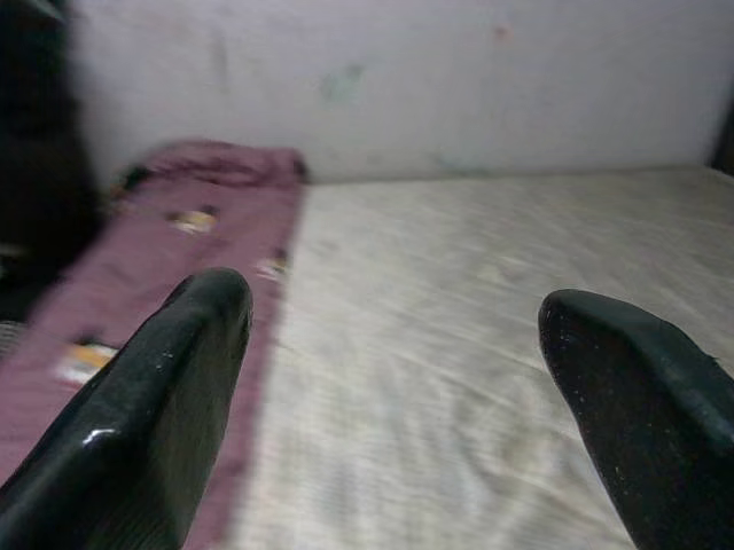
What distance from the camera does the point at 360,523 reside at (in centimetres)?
51.0

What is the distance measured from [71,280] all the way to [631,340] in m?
1.04

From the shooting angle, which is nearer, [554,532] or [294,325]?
[554,532]

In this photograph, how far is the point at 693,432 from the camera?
6.0 cm

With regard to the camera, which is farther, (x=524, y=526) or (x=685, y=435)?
(x=524, y=526)

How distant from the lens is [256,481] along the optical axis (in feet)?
1.83

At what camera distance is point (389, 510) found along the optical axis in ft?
1.71

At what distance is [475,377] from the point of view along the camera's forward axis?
0.69 metres

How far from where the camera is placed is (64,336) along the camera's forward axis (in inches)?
30.71

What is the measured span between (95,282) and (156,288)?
13.3cm

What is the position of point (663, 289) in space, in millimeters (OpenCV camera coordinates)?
(560, 31, 881)

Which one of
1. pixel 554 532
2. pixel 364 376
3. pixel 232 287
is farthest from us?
pixel 364 376

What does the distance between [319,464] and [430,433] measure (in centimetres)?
14.8

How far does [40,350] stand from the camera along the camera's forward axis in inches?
29.72

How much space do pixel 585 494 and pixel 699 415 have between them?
56.6 cm

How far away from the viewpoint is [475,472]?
56.0 cm

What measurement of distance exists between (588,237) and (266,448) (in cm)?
84.4

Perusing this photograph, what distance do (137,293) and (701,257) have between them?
114.5 cm

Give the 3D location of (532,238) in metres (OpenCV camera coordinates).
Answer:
(0.373, -0.078, 1.060)

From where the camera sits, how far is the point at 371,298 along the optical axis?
876mm

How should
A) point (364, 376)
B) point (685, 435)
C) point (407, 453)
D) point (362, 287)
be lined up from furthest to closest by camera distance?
point (362, 287) → point (364, 376) → point (407, 453) → point (685, 435)

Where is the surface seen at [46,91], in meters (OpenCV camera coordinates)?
(-0.682, -0.386, 0.988)

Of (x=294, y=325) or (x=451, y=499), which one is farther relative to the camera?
(x=294, y=325)
